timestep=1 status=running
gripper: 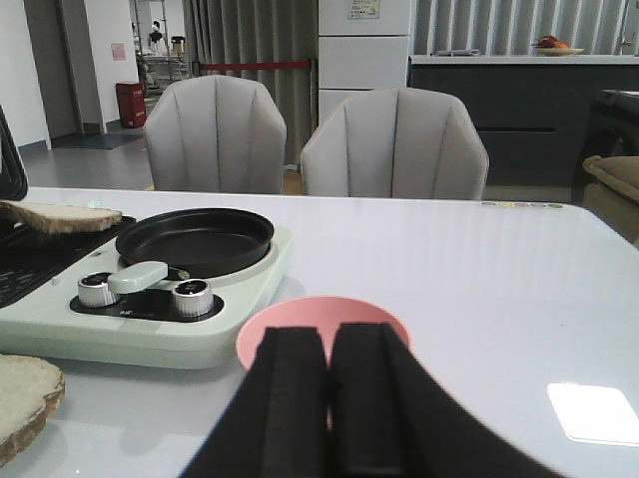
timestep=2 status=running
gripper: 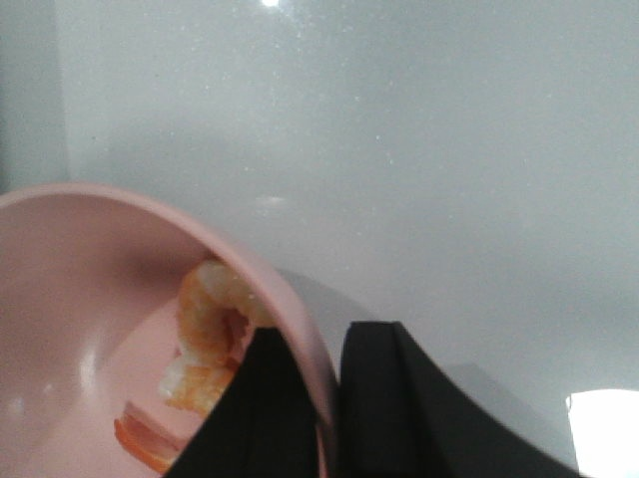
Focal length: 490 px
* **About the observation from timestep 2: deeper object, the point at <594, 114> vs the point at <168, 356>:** the point at <168, 356>
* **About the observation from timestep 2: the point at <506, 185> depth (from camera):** 5.7 inches
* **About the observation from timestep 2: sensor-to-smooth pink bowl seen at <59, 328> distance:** 6.3 inches
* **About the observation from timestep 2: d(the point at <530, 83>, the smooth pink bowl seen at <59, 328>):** 6.4 inches
